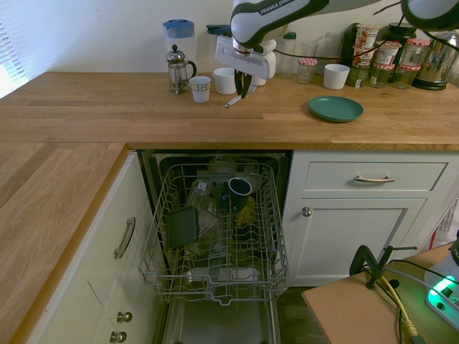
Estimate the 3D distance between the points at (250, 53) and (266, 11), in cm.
21.4
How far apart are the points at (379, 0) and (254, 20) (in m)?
0.25
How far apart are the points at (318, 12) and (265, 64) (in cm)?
26.0
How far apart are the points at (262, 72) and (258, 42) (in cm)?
17.5
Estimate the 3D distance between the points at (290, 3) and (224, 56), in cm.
35.2
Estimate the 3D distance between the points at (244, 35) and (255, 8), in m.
0.06
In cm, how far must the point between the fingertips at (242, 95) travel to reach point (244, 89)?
3.7
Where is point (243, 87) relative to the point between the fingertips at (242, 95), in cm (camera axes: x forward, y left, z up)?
-4.1, -0.3, 1.7
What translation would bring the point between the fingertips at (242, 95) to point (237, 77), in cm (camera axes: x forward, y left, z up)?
-4.8, 1.8, 4.5
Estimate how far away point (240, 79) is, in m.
0.93
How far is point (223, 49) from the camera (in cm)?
88.6
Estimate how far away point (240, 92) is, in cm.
96.5
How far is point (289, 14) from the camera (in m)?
0.59
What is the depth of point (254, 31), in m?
0.65
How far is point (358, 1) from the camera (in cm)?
54.1
